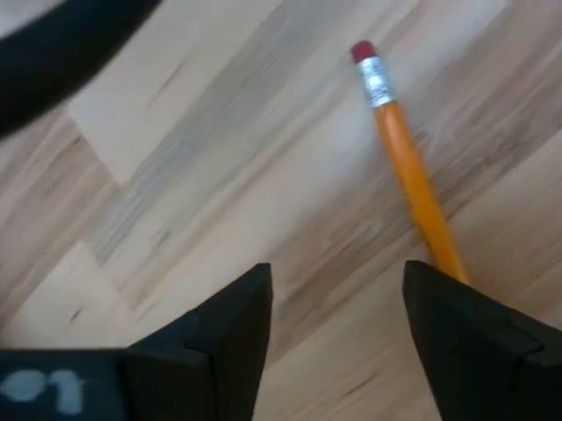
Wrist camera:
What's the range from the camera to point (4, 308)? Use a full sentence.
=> The depth of point (4, 308) is 17.7cm.
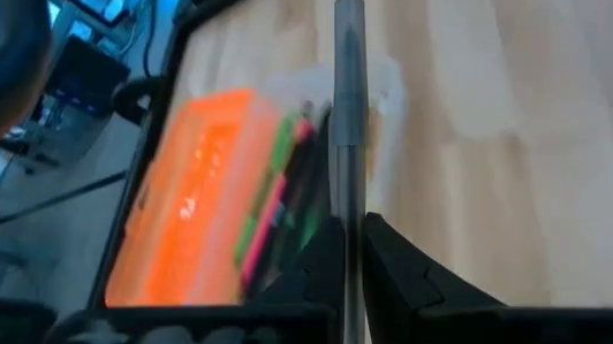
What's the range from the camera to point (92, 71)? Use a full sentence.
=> The depth of point (92, 71) is 295.4cm.
